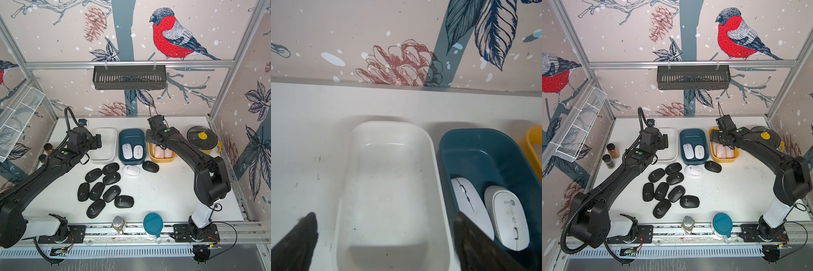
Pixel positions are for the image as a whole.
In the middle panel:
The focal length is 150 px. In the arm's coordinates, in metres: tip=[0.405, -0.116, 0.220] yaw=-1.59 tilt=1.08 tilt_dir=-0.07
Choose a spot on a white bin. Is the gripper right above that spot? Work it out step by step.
White bin: pixel (391, 187)
Where the gripper would land: (373, 236)
Offset right in the image: about 0.034 m
Offset up in the image: about 0.077 m
Image right, in the arm's axes = (cos(yaw), sin(yaw)) = (cos(-1.59), sin(-1.59)) = (-0.019, -1.000)
Image up, in the arm's axes = (-sin(yaw), cos(yaw)) = (1.000, -0.019)
Move = offset right * image right + offset up * image up = 0.034 * (-0.019, -1.000) + 0.077 * (1.000, -0.019) = (0.076, -0.035) m
Target = tip + move = (0.405, -0.116) + (0.076, -0.035) = (0.481, -0.151) m
Distance to move = sqrt(0.076^2 + (-0.035)^2) = 0.084 m
Lined up (within 0.02 m)? 0.084 >= 0.02, so no
